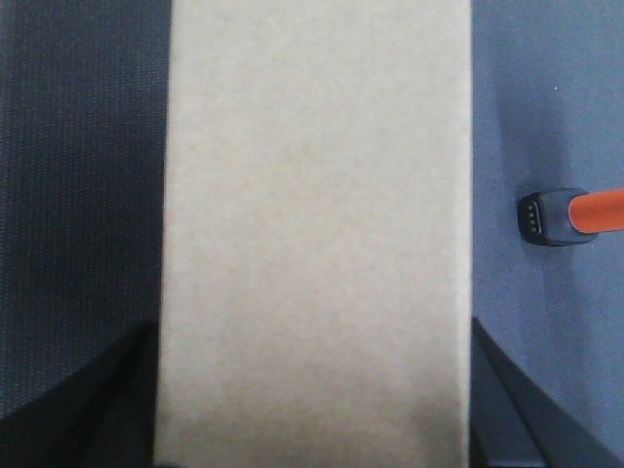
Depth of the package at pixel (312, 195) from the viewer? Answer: Roughly 7.7 centimeters.
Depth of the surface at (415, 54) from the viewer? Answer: Roughly 7.8 centimeters.
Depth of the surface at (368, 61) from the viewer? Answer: Roughly 7.8 centimeters.
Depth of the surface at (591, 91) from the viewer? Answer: Roughly 41.1 centimeters.
